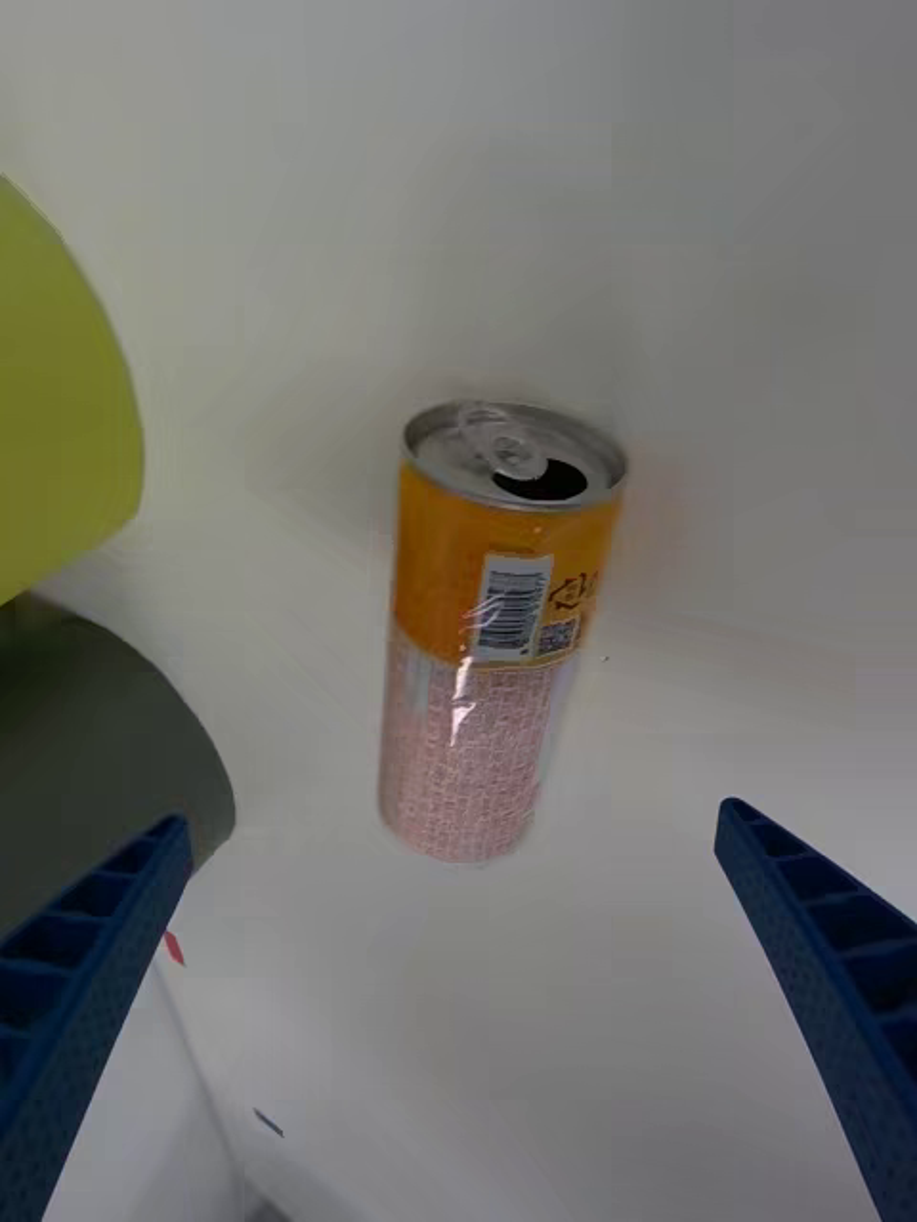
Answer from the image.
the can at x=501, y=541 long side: 5.2 inches.
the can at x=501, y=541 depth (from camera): 6.2 inches.
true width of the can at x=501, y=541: 1.9 inches.
